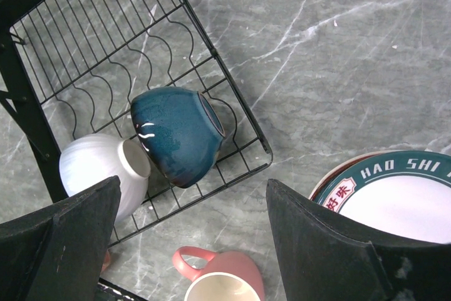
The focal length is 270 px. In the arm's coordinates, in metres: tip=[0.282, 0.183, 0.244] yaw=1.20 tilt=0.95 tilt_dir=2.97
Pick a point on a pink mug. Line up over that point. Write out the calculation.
Pink mug: pixel (229, 288)
Where the gripper would land: (244, 171)
Offset right in the image ≈ -0.019 m
Offset up in the image ≈ -0.156 m
Image right, in the arm's axes = (cos(yaw), sin(yaw)) = (cos(1.20), sin(1.20)) = (0.362, 0.932)
Image up, in the arm's axes = (-sin(yaw), cos(yaw)) = (-0.932, 0.362)
Move = offset right × image right + offset up × image up = -0.019 × (0.362, 0.932) + (-0.156) × (-0.932, 0.362) = (0.139, -0.074) m
New position = tip + move = (0.282, 0.183) + (0.139, -0.074) = (0.421, 0.109) m
Length of the move = √(0.139² + (-0.074)²) = 0.157 m
Lined up already (within 0.02 m)? 0.157 ≥ 0.02, so no
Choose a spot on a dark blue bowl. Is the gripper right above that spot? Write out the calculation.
Dark blue bowl: pixel (180, 130)
Where the gripper would land: (244, 171)
Offset right in the image ≈ -0.048 m
Offset up in the image ≈ 0.044 m
Image right, in the arm's axes = (cos(yaw), sin(yaw)) = (cos(1.20), sin(1.20)) = (0.362, 0.932)
Image up, in the arm's axes = (-sin(yaw), cos(yaw)) = (-0.932, 0.362)
Move = offset right × image right + offset up × image up = -0.048 × (0.362, 0.932) + 0.044 × (-0.932, 0.362) = (-0.058, -0.029) m
New position = tip + move = (0.282, 0.183) + (-0.058, -0.029) = (0.224, 0.154) m
Length of the move = √((-0.058)² + (-0.029)²) = 0.065 m
Lined up (within 0.02 m)? 0.065 ≥ 0.02, so no
